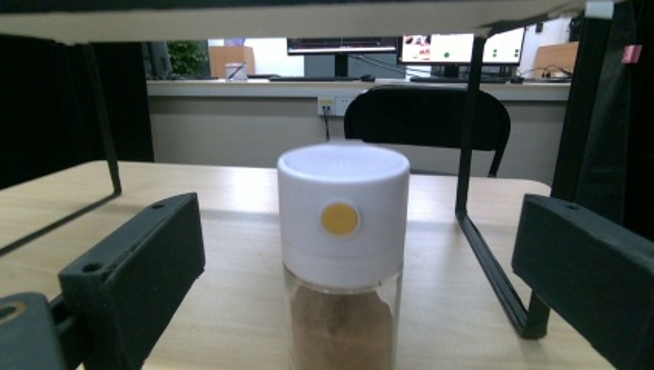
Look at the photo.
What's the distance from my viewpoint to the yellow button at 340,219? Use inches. Estimated at 5 inches.
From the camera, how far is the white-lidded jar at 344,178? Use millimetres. Around 127 millimetres.
